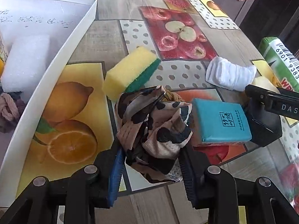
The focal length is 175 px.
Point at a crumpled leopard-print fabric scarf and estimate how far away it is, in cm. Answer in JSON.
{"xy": [153, 134], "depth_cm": 9.7}
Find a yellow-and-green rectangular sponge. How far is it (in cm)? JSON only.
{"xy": [129, 73], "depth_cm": 16.4}
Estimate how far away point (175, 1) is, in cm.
39.5
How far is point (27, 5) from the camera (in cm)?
23.7
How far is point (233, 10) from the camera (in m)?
0.868
